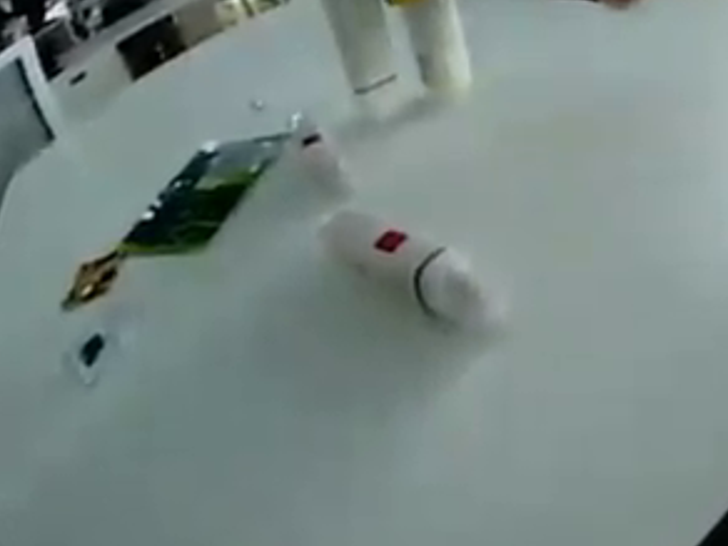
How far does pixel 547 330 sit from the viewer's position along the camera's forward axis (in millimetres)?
248

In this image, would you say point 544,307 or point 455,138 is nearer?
point 544,307

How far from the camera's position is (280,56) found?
725 millimetres

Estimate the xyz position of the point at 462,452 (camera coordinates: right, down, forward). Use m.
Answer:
(0.041, 0.077, 0.217)

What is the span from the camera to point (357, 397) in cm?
25.6

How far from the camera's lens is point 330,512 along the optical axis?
0.218 metres

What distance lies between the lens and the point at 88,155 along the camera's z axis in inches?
28.94

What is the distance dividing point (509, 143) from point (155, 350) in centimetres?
28.9

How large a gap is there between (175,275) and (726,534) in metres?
0.388

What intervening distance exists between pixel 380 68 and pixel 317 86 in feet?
0.524

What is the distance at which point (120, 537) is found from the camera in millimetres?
246

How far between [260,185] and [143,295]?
131 millimetres

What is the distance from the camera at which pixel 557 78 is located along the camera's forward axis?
441mm

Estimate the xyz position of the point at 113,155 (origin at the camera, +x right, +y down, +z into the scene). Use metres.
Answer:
(-0.361, -0.170, 0.675)

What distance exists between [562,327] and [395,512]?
0.395 feet

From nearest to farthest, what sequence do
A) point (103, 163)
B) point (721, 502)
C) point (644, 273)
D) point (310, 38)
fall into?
point (721, 502) < point (644, 273) < point (103, 163) < point (310, 38)

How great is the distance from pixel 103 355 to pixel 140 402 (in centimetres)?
7.5

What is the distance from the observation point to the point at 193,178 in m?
0.499

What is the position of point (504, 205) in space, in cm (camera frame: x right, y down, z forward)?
(8.7, -4.4, 32.6)

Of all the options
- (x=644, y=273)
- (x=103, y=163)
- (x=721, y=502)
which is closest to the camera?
(x=721, y=502)

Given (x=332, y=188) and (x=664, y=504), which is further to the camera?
(x=332, y=188)

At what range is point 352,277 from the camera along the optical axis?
0.319 metres
